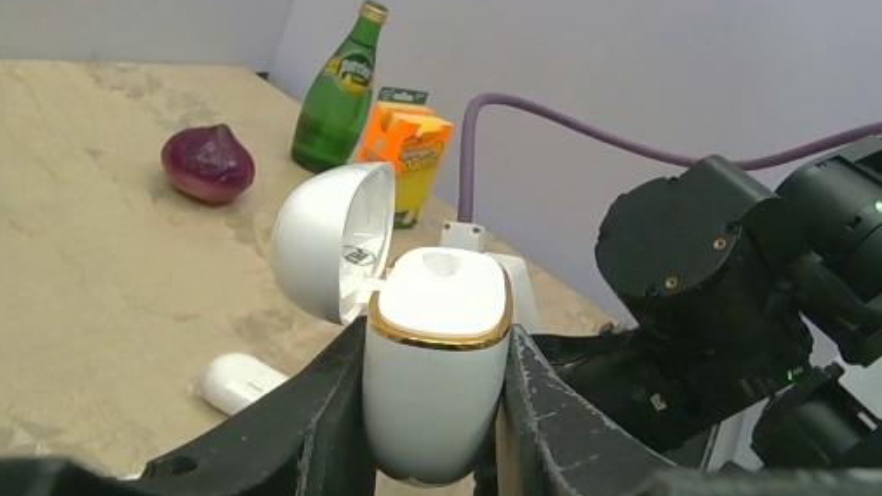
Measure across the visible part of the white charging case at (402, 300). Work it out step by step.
True size ≈ 5.6 cm
Edges: (331, 171), (482, 443)
Size in the image = √((482 − 331)² + (443 − 171)²) = 311 px
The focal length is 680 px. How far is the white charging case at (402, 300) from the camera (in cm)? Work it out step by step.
Distance = focal length × true size / size in the image = 680 × 5.6 / 311 = 12.2 cm
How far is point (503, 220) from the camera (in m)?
0.840
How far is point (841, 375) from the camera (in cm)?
42.6
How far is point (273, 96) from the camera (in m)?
0.872
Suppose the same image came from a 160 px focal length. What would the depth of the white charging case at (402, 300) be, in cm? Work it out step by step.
Distance = focal length × true size / size in the image = 160 × 5.6 / 311 = 2.9 cm
